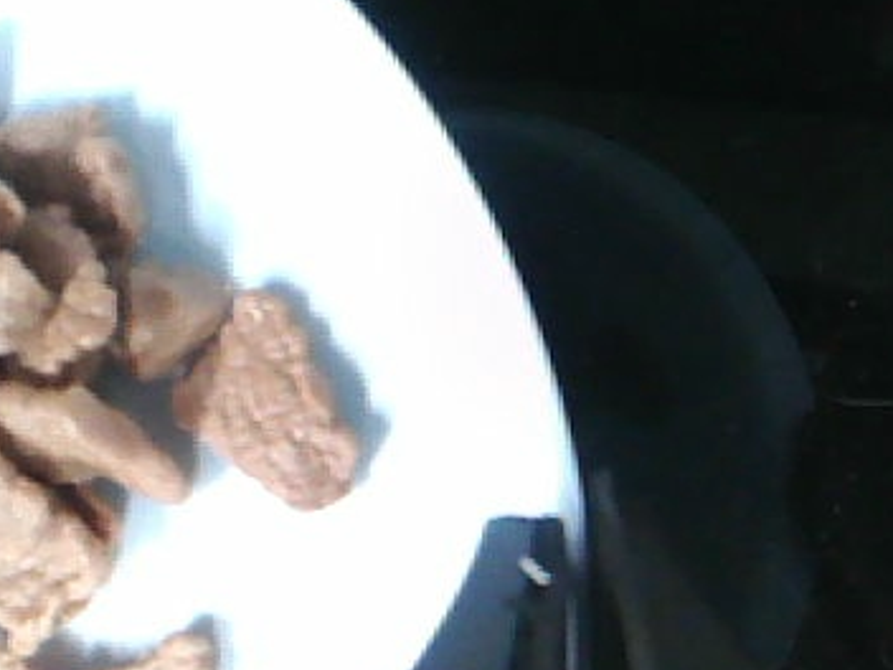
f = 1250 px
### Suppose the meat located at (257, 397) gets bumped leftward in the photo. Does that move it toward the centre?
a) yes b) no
b) no

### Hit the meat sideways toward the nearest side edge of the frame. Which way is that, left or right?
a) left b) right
a) left

